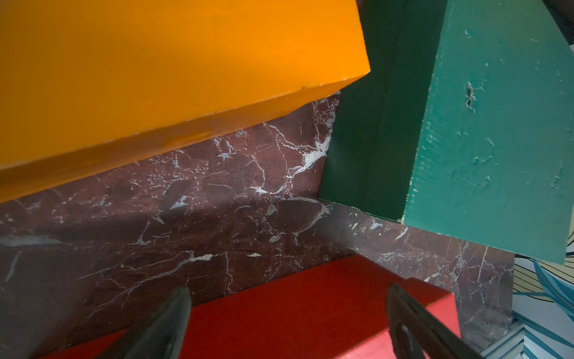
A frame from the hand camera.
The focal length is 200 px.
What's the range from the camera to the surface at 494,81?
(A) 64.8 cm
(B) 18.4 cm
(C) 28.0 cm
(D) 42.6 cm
(B)
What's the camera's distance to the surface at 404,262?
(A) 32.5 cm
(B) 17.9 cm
(A)
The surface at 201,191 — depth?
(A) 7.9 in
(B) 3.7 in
(A)
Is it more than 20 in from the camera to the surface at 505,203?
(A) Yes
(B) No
(B)
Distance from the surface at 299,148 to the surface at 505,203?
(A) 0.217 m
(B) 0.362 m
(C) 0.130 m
(A)
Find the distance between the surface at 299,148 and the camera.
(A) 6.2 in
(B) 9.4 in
(B)
